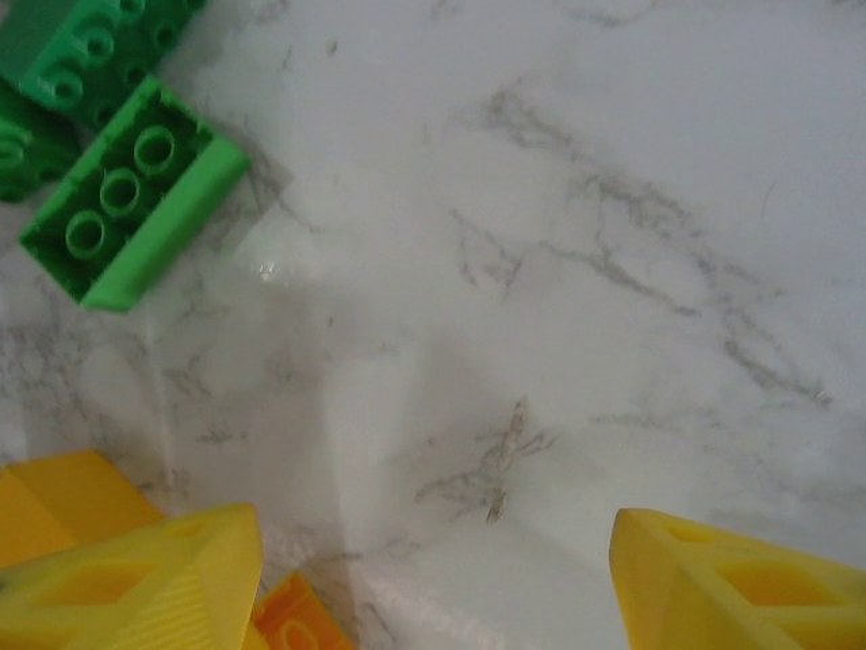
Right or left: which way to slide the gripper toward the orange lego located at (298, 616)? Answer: For the orange lego located at (298, 616), it's left.
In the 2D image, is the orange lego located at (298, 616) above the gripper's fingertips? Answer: No.
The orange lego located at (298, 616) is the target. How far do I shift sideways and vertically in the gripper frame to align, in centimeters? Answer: It's 3.8 centimeters to the left and 6.0 centimeters down in the gripper's frame.
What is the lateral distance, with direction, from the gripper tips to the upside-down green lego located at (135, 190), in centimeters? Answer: 9.1 centimeters to the left or so.
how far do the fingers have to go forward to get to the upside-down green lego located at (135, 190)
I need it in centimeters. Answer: Approx. 9.1 centimeters.
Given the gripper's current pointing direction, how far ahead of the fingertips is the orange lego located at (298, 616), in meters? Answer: About 0.029 meters along the axis.
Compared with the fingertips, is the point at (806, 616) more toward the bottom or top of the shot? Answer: The point at (806, 616) is nearer the bottom of the shot than the fingertips.
